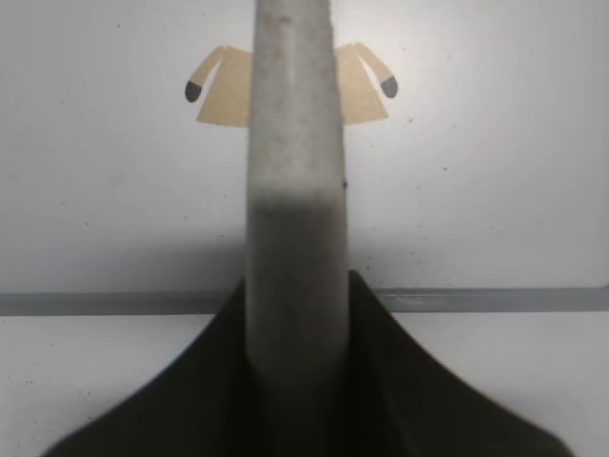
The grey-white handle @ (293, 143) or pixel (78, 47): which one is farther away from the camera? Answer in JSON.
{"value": "pixel (78, 47)"}
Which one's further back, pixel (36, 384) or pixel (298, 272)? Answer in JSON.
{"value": "pixel (36, 384)"}
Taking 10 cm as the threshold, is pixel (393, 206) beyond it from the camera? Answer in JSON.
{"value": true}
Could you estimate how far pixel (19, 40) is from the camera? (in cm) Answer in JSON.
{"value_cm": 15.5}
